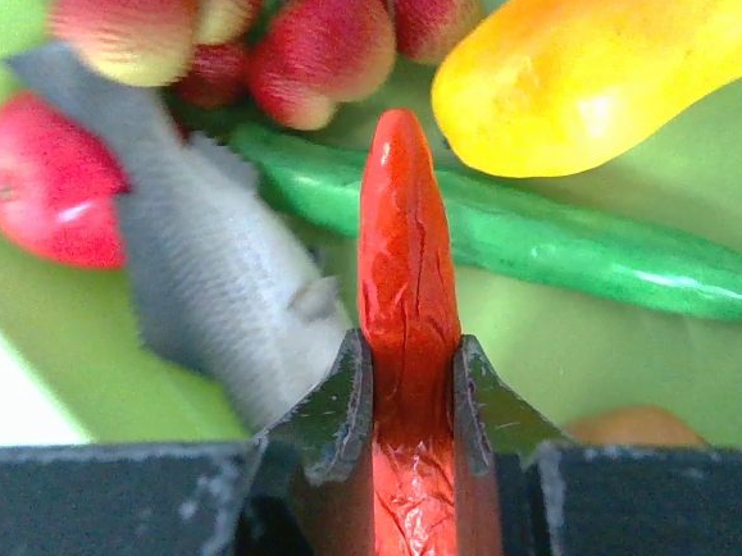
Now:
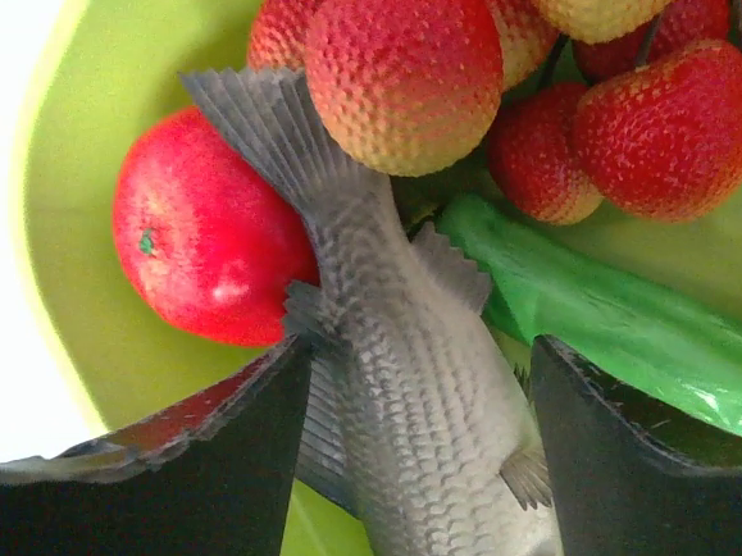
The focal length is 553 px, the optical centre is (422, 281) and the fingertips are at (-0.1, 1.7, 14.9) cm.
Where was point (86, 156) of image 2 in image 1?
out of view
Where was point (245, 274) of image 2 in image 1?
[79, 196]
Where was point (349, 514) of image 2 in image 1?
[204, 375]
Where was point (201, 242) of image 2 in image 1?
[43, 179]
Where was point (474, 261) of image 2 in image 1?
[252, 162]
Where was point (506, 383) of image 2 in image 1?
[286, 241]
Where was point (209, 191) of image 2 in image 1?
[42, 142]
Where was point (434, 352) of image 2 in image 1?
[223, 223]
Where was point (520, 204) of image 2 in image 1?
[276, 117]
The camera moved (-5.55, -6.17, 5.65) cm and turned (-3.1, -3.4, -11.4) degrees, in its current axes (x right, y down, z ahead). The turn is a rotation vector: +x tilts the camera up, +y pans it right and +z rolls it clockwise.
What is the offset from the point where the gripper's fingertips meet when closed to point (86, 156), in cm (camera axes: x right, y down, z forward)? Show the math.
In image 1: out of view, so can't triangulate
Depth ≈ 16.1 cm
Right of the camera = (x − centre x) × depth / focal length = (86 − 422) × 16.1 / 553 = -9.8 cm
Down from the camera = (y − centre y) × depth / focal length = (156 − 281) × 16.1 / 553 = -3.6 cm
From the fingertips = (right, down, depth) − fingertips = (-9.8, -3.6, 16.1) − (-0.1, 1.7, 14.9) = (-9.7, -5.3, 1.2) cm
Between the fingers? no
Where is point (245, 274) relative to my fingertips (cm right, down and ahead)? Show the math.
In image 1: (79, 196)
Lens distortion: small
Corrected for the turn = (79, 196) rotated by (3.1, 3.4, 11.4) degrees = (144, 107)
Disparity in y = 107 − 274 = -167 px
Pixels from centre = 107 − 281 = -174 px
Depth = (focal length × move down − pixels from centre × move ahead) / disparity = (553 × (-6.17) − (-174) × 5.65) / (-167) = (-3412.01 − (-983.1)) / (-167) = -2428.91 / (-167) = 14.5 cm
Right of the camera = (x − centre x) × depth / focal length = (245 − 422) × 14.5 / 553 = -4.6 cm
Down from the camera = (y − centre y) × depth / focal length = (274 − 281) × 14.5 / 553 = -0.2 cm
From the fingertips = (right, down, depth) − fingertips = (-4.6, -0.2, 14.5) − (-0.1, 1.7, 14.9) = (-4.5, -1.9, -0.4) cm
Between the fingers? maybe
